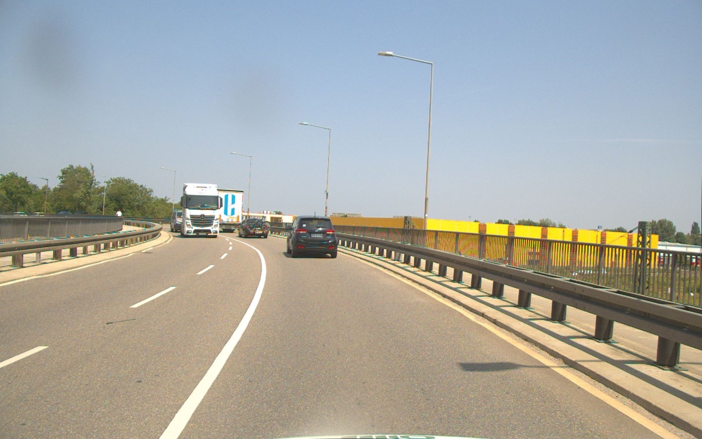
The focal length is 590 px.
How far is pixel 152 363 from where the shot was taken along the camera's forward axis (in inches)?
239

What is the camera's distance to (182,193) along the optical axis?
44.9 meters

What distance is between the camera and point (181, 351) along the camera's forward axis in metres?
6.61

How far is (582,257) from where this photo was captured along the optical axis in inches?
533

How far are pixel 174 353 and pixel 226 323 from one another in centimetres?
192

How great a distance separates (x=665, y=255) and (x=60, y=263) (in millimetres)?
15339

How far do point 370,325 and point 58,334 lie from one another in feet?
13.4

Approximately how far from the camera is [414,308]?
33.4 ft

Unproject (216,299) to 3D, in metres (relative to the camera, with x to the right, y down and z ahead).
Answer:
(-2.60, 1.46, 10.91)

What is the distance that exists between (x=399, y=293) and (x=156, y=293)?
15.7 ft

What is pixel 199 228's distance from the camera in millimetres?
43169

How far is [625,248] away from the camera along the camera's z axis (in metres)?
12.0

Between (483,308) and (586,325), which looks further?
(483,308)

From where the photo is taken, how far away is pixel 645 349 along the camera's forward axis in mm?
6737

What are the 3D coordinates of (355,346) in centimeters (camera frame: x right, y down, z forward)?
(-1, 149, 708)

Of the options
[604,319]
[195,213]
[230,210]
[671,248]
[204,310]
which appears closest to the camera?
[604,319]

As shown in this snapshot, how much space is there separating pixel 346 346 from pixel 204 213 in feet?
124

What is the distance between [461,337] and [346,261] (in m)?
12.8

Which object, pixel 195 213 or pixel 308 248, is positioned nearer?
pixel 308 248

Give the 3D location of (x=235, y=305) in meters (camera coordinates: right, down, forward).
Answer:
(-2.08, 1.46, 10.13)

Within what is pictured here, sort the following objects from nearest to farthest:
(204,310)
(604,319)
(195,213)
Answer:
(604,319) → (204,310) → (195,213)

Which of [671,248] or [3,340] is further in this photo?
[671,248]

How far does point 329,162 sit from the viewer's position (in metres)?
48.0
